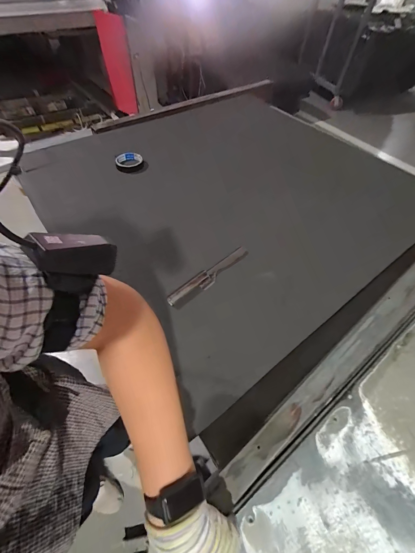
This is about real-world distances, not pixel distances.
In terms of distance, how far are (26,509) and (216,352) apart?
42.6 cm

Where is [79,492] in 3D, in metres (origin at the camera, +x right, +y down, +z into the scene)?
(-0.304, 0.511, 0.620)

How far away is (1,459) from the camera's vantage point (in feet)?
1.195

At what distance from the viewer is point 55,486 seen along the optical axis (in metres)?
0.544

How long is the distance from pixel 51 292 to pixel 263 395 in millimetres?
422

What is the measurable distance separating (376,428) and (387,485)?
0.082 meters

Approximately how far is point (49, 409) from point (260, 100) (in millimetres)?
1499

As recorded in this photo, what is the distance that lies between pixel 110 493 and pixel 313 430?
0.998 m

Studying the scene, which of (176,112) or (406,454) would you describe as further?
(176,112)

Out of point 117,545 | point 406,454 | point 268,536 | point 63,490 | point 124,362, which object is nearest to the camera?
point 124,362

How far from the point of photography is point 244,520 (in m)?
0.390

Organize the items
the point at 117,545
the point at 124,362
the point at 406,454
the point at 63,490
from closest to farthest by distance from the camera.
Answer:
the point at 124,362 < the point at 406,454 < the point at 63,490 < the point at 117,545

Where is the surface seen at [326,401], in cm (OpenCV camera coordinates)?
(22.4, 23.5, 49.1)

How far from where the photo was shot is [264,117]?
1330 millimetres

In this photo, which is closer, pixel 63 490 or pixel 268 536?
pixel 268 536

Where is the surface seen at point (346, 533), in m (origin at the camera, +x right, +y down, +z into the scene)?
(0.204, 0.378, 0.385)

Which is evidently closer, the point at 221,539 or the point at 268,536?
the point at 221,539

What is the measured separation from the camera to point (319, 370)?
450 millimetres

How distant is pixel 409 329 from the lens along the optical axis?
593 mm

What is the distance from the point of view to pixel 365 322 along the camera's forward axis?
0.511 metres

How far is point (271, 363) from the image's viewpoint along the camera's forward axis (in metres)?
0.472

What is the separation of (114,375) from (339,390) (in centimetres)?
44.1

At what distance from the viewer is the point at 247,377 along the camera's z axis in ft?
1.494
